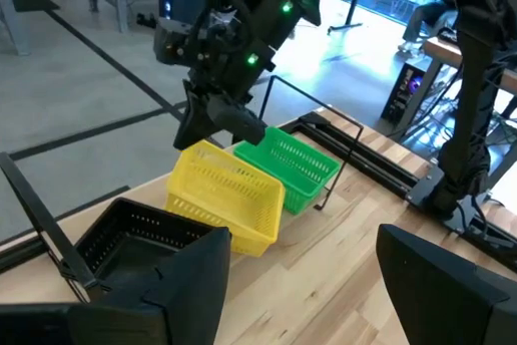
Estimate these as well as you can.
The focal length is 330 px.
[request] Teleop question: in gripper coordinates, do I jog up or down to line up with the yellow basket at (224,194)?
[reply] Down.
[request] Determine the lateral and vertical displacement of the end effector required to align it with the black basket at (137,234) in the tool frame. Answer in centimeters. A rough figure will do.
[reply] 19 cm to the left, 16 cm down.
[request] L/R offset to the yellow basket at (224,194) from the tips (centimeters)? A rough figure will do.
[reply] 9 cm to the left.
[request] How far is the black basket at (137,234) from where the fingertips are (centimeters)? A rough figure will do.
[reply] 38 cm.
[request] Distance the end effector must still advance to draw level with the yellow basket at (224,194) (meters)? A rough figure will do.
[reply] 0.38 m.
